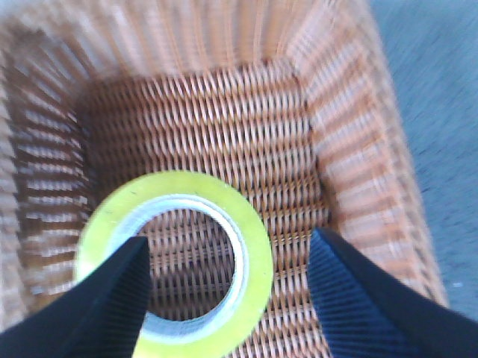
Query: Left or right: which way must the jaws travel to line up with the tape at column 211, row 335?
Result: left
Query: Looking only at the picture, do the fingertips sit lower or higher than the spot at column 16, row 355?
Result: higher
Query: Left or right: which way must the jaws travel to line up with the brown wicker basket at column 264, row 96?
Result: right
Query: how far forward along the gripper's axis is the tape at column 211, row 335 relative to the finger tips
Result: 6.3 centimeters
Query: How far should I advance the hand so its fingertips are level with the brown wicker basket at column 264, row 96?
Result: 18.1 centimeters
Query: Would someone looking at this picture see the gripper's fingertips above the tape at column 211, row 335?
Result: yes
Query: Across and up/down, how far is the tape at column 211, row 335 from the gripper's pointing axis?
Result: left: 1.4 centimeters, then down: 9.1 centimeters
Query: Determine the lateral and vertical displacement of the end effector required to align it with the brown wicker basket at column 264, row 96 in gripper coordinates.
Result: right: 2.2 centimeters, then up: 2.2 centimeters
